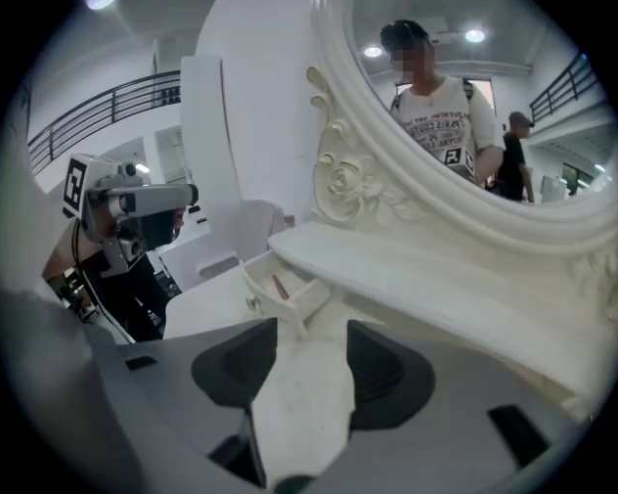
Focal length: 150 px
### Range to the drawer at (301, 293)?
The camera is 18.7 cm from the drawer at (301, 293).

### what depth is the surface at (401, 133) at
The camera is 14.0 cm from the surface at (401, 133).

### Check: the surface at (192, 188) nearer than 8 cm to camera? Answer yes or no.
No

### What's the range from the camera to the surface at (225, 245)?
89.3 cm or so.

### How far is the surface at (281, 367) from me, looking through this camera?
Depth: 16.4 cm.

